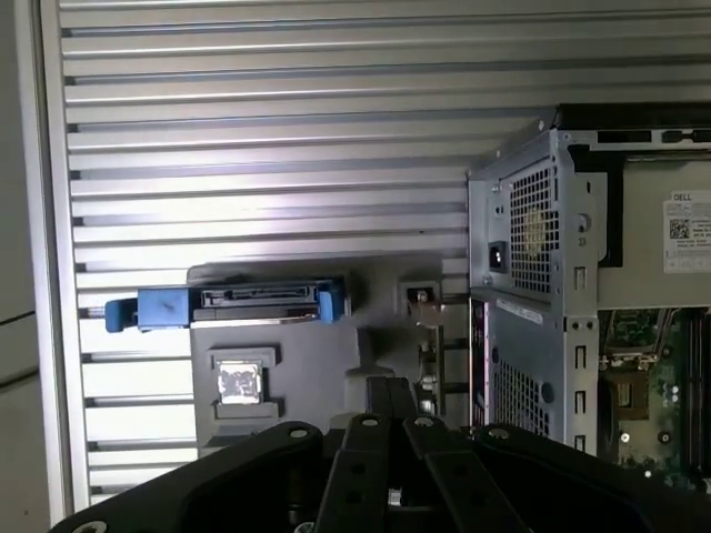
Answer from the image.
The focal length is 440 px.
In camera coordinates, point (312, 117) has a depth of 373 mm.
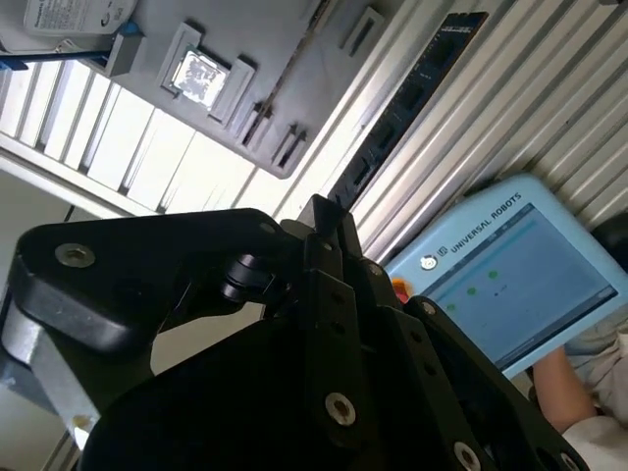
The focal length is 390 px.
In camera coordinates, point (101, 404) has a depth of 61 mm.
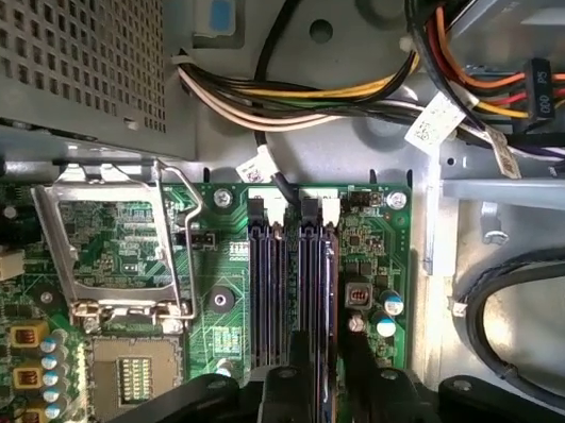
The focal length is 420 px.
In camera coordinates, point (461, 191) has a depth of 154 mm.
